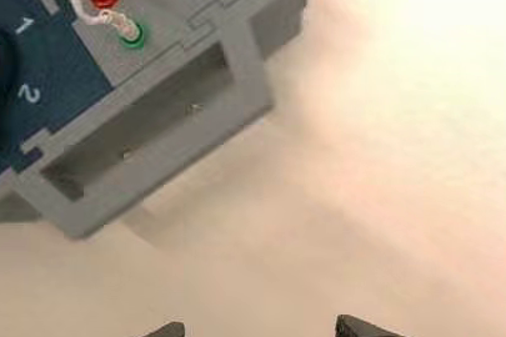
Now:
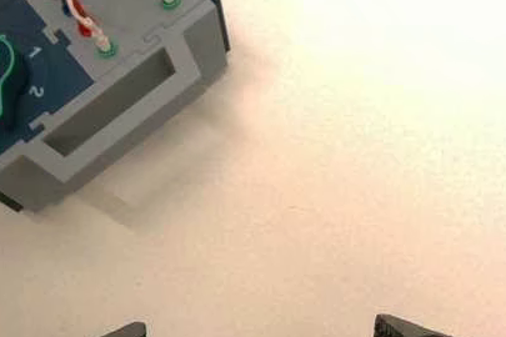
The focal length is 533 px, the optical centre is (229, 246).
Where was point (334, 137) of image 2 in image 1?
[432, 154]
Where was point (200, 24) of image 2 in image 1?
[276, 7]
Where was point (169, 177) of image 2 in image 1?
[207, 184]
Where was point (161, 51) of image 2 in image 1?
[215, 48]
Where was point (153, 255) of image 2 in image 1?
[182, 284]
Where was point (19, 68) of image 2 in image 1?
[1, 60]
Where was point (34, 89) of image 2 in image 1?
[25, 89]
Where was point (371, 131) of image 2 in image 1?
[484, 150]
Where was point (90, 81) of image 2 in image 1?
[108, 86]
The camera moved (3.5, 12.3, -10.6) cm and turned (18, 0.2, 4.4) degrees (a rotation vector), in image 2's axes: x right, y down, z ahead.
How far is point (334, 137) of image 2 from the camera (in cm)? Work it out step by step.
Same point in image 1: (432, 154)
Lens distortion: small
Without the rotation = (432, 154) rotated by (-18, -0.2, -4.4) degrees = (427, 308)
Parallax in y = 308 - 137 = 171 px
Pixels from centre = 308 - 246 = 62 px
Depth = (focal length * move down - pixels from centre * move ahead) / parallax = (533 * 12.3 - 62 * (-10.6)) / 171 = (6555.9 - (-657.2)) / 171 = 7213.1 / 171 = 42.2 cm
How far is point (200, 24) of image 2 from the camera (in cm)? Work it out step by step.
Same point in image 1: (276, 7)
Lens distortion: small
Without the rotation = (276, 7) rotated by (-18, -0.2, -4.4) degrees = (259, 186)
Parallax in y = 186 - 24 = 162 px
Pixels from centre = 186 - 246 = -60 px
Depth = (focal length * move down - pixels from centre * move ahead) / parallax = (533 * 12.3 - (-60) * (-10.6)) / 162 = (6555.9 - 636) / 162 = 5919.9 / 162 = 36.5 cm
